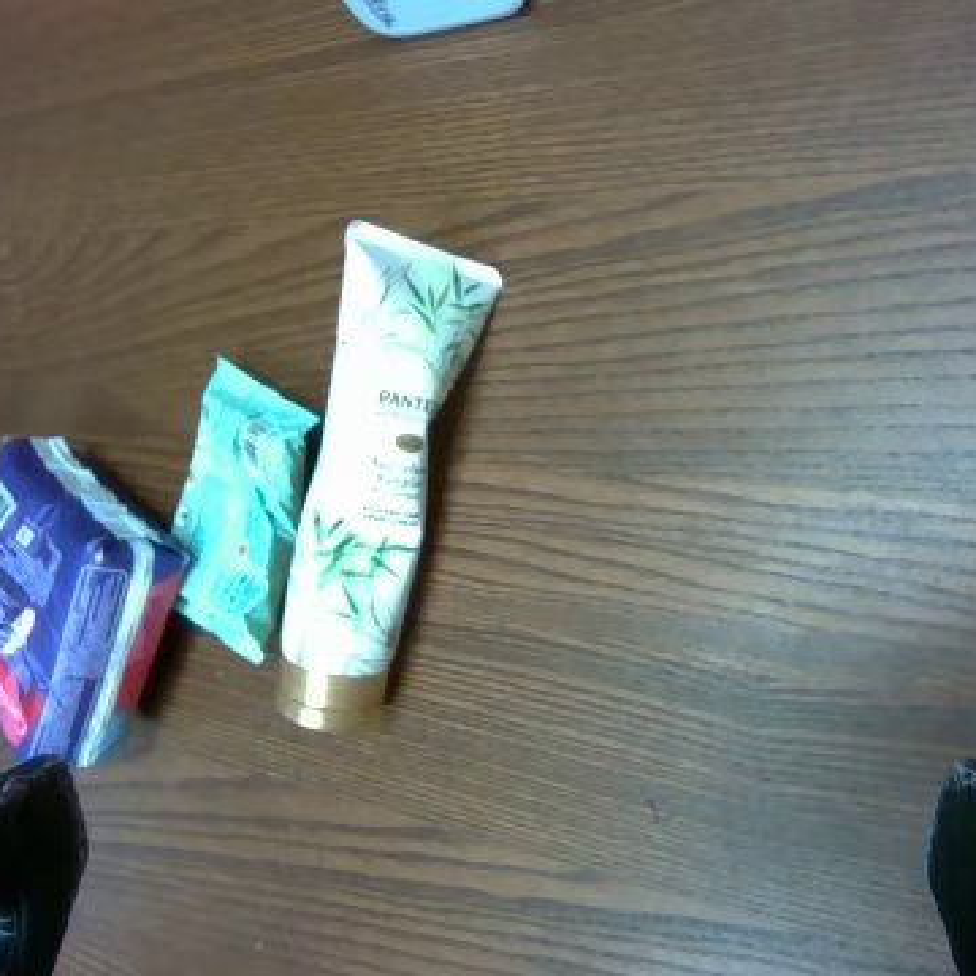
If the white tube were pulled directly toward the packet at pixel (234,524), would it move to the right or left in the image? left
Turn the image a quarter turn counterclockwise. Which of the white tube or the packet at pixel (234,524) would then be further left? the white tube
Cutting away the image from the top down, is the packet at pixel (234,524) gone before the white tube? no
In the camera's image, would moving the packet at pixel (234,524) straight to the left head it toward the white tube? no
